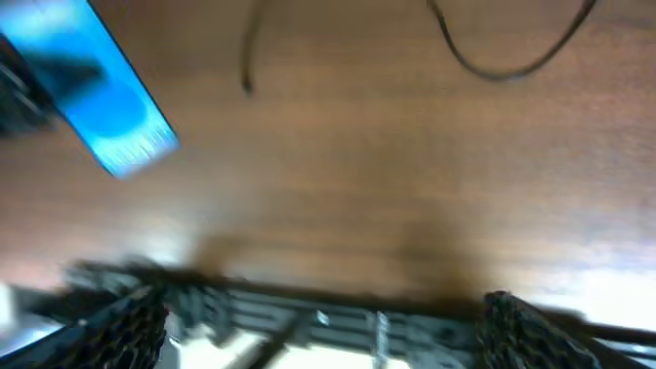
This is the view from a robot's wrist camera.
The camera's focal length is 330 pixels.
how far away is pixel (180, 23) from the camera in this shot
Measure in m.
0.520 meters

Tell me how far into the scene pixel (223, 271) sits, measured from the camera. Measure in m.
0.512 meters

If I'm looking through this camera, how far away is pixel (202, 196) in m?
0.519 meters

